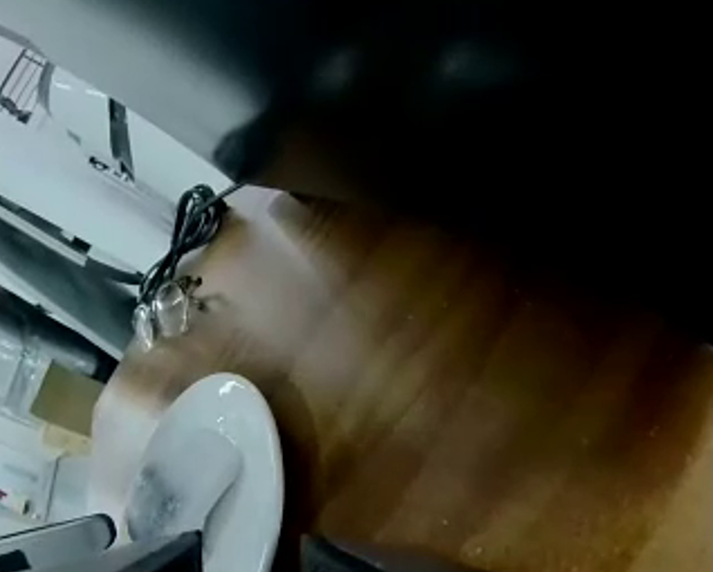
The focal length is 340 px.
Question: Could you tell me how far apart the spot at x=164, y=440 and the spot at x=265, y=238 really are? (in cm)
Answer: 17.4 cm

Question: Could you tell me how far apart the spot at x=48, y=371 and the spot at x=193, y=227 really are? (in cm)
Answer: 164.5 cm

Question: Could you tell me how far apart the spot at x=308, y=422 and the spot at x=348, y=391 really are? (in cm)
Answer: 2.4 cm

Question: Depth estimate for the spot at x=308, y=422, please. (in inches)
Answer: 5.6 in

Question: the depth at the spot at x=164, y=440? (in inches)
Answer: 6.4 in

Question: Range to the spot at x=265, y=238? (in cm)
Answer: 27.2 cm

